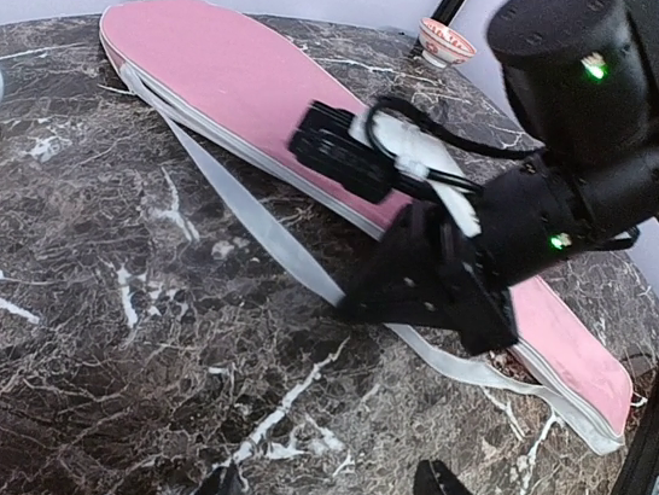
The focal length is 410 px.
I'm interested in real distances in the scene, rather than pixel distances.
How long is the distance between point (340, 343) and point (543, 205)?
0.476ft

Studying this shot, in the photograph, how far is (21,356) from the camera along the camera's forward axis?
0.546 feet

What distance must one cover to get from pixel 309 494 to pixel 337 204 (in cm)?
19.4

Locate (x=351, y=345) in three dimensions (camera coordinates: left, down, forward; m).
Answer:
(-0.014, 0.062, 0.255)

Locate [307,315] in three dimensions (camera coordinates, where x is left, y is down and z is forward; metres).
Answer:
(0.014, 0.042, 0.256)

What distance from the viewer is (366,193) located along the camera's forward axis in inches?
7.57

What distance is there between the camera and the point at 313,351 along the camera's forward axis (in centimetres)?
24.2

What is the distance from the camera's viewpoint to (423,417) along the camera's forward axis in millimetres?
243

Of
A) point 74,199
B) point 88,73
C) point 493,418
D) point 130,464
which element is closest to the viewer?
point 130,464

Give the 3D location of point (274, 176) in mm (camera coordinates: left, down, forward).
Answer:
(43, -56, 324)

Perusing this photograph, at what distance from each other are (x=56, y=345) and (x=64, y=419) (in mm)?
40

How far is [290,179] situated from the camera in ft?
0.995

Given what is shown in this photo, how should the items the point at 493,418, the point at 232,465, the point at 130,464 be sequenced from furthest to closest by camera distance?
the point at 493,418
the point at 232,465
the point at 130,464

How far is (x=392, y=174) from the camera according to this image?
188 millimetres

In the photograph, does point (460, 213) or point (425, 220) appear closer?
point (460, 213)

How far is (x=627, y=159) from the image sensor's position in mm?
148

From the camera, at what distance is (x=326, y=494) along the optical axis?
19.0cm

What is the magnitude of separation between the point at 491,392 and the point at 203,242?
229 millimetres

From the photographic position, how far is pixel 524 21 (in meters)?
0.127

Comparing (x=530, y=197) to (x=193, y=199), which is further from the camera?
(x=193, y=199)

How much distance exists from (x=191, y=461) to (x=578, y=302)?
41.5 cm

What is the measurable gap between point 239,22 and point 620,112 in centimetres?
45.6

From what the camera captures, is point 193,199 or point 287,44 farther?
point 287,44
